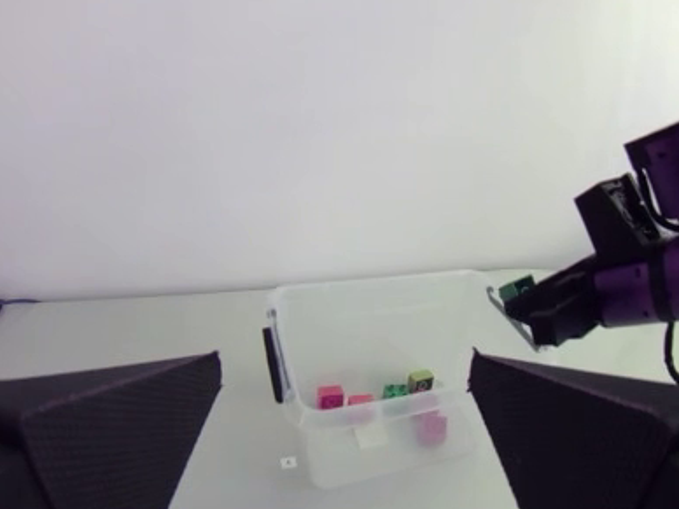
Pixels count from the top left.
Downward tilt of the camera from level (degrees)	29°
